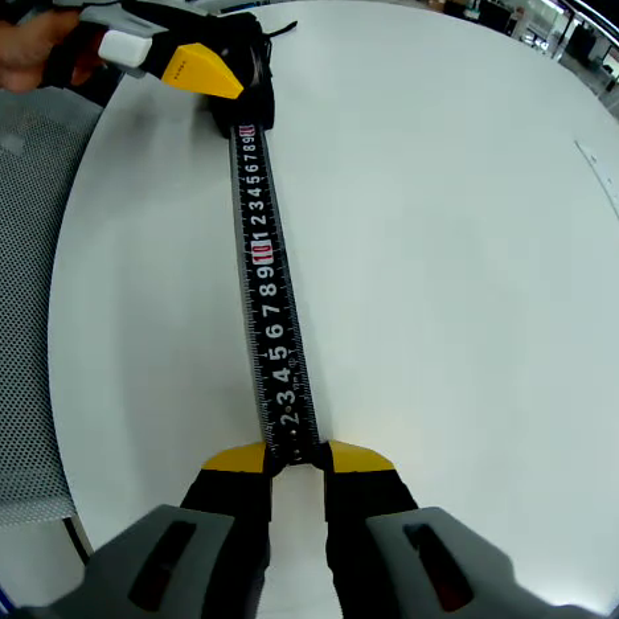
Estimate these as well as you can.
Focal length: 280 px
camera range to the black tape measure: 0.118 m
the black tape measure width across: 0.022 m
